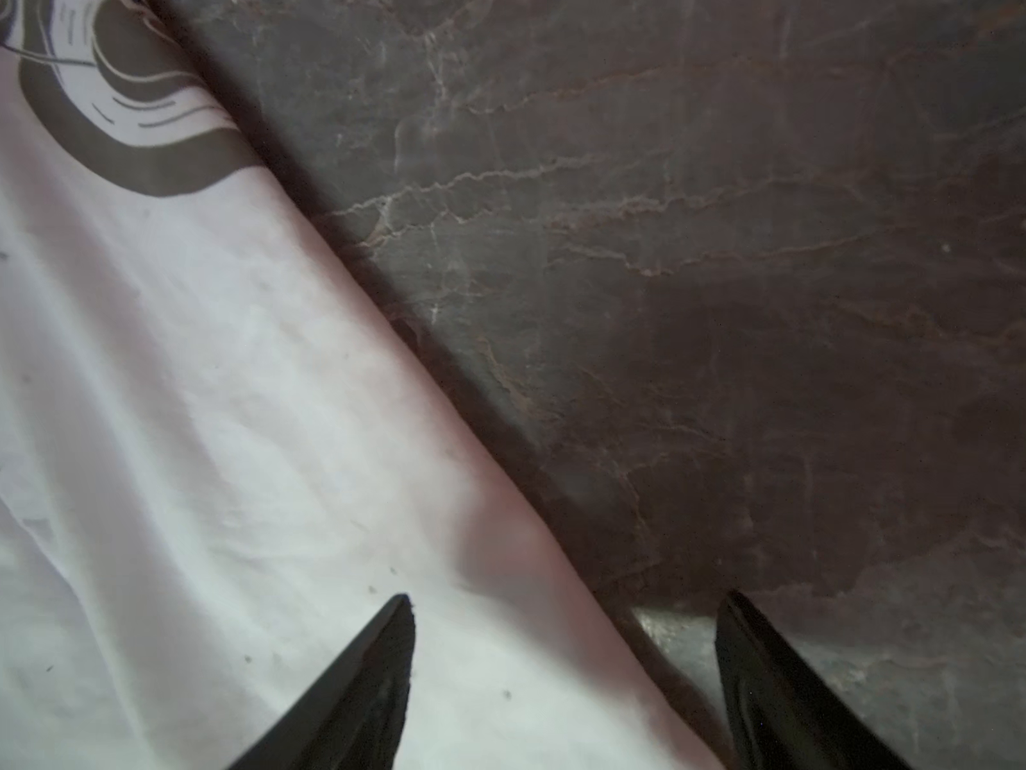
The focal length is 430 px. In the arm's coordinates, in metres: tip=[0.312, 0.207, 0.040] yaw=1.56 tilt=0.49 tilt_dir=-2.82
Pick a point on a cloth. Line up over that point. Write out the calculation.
Cloth: at (223, 471)
Going straight down, the gripper lands at: (569, 574)
Error right in the image ≈ -0.099 m
Error up in the image ≈ 0.024 m
Image right, in the arm's axes = (cos(yaw), sin(yaw)) = (cos(1.56), sin(1.56)) = (0.011, 1.000)
Image up, in the arm's axes = (-sin(yaw), cos(yaw)) = (-1.000, 0.011)
Move = error right · image right + error up · image up = -0.099 · (0.011, 1.000) + 0.024 · (-1.000, 0.011) = (-0.025, -0.099) m
New position = tip + move = (0.312, 0.207) + (-0.025, -0.099) = (0.287, 0.108) m
Length of the move = √((-0.025)² + (-0.099)²) = 0.102 m
Lined up to begin with (within 0.02 m)? 0.102 ≥ 0.02, so no
